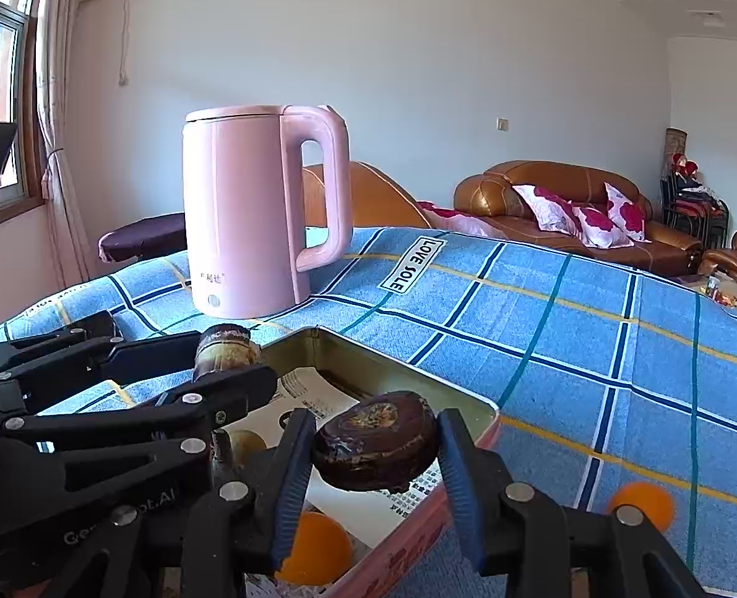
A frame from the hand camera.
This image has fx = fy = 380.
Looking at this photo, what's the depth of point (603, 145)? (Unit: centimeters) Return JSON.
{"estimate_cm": 275.4}
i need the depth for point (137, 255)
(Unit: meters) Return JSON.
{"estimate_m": 1.587}
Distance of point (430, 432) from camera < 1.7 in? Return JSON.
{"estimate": false}
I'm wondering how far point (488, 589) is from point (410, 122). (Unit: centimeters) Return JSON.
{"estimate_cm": 251.9}
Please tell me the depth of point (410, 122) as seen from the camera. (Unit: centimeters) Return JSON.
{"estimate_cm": 228.4}
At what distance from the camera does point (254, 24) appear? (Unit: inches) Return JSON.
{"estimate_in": 69.1}
